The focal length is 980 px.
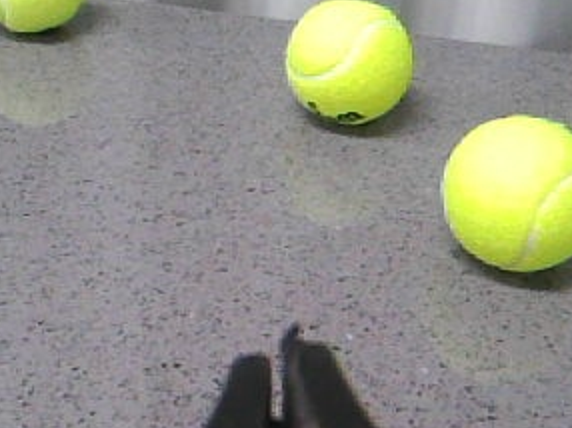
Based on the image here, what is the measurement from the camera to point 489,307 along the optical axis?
1.348 ft

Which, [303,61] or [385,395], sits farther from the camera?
[303,61]

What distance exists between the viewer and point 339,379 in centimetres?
10.4

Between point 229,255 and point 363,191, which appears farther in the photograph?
point 363,191

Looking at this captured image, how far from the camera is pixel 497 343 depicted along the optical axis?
392mm

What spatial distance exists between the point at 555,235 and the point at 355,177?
116mm

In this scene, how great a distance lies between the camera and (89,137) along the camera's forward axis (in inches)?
19.70

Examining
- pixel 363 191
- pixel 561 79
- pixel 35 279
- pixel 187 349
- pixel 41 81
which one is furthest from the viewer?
pixel 561 79

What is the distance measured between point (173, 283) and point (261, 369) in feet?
0.993

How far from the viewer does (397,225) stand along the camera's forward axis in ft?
1.495

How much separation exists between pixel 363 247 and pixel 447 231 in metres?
0.043

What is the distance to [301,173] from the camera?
0.488m

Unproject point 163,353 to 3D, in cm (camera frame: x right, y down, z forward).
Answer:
(-4.6, 5.2, 37.4)

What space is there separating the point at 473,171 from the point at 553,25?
282 mm

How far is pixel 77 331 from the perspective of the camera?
0.381m

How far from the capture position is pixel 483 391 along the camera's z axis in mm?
371

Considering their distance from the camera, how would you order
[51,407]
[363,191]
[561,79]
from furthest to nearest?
[561,79] → [363,191] → [51,407]

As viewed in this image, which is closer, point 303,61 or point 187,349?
point 187,349

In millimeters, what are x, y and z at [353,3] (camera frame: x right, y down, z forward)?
(35, -110, 508)

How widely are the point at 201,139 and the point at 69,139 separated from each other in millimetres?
67

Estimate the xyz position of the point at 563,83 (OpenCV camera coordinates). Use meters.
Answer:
(0.167, -0.079, 0.595)

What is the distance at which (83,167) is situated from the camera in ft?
1.564

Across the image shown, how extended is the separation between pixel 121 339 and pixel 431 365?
118mm
